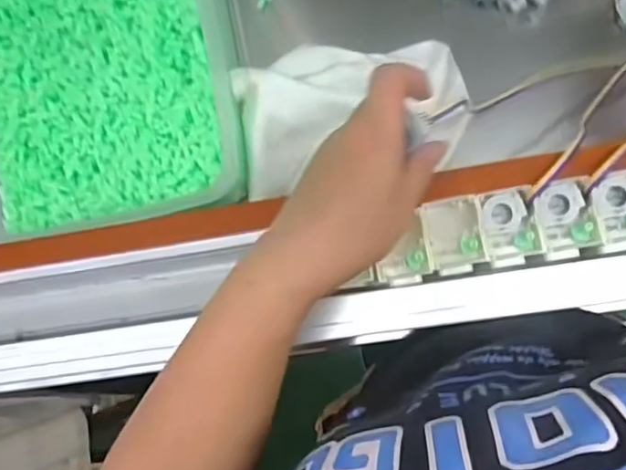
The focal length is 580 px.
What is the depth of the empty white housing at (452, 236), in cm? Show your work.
Endpoints: (446, 199), (459, 274)
True span ≈ 4.9 cm
Span in pixels = √((459 - 446)² + (274 - 199)²) = 76 px
Distance from the camera = focal length × true span / span in pixels = 580 × 4.9 / 76 = 37.4 cm
